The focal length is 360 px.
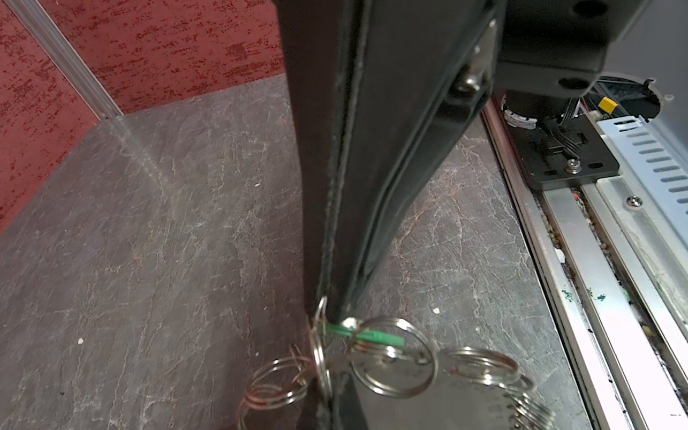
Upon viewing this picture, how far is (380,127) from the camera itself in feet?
0.234

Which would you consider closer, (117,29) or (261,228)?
(261,228)

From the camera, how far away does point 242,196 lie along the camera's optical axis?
1.430ft

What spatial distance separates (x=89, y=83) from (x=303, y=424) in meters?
0.870

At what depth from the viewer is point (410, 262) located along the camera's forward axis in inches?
12.49

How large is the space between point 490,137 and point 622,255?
0.161 m

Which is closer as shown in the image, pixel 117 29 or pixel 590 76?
pixel 590 76

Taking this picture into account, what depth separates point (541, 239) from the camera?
0.976 feet

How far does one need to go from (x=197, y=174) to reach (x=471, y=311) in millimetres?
387

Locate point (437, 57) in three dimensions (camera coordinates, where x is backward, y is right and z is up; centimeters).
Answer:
(-6.4, 1.7, 2.7)

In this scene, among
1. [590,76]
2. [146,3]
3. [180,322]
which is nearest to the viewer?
[590,76]

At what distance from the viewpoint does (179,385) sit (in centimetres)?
30.2

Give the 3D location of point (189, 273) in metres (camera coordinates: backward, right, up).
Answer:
(-0.378, -0.163, -0.056)

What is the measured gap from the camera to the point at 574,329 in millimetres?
252

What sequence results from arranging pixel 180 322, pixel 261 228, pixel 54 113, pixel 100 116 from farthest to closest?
pixel 100 116
pixel 54 113
pixel 261 228
pixel 180 322

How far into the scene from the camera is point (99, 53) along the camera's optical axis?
2.241 ft

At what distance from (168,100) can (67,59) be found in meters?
0.192

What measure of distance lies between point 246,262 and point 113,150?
42.0cm

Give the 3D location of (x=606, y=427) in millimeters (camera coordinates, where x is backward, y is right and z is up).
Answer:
(-220, 149, -112)

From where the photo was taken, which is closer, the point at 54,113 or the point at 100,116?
the point at 54,113

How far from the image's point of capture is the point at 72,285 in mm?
417

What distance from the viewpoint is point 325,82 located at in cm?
7.4

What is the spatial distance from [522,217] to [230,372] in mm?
275
